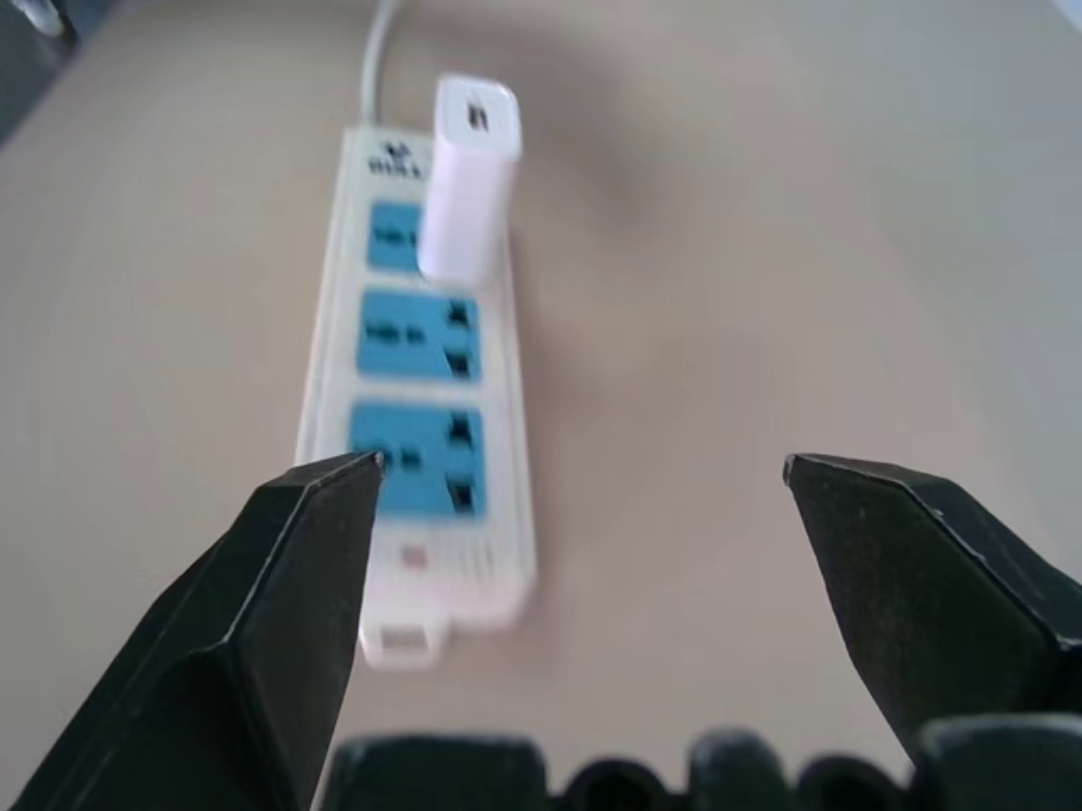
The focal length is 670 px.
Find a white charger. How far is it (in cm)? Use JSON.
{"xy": [475, 127], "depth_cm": 19.7}
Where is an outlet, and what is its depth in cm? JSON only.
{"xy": [433, 446], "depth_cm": 18.6}
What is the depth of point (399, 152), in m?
0.250
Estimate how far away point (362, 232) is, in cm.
22.5
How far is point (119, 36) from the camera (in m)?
0.311
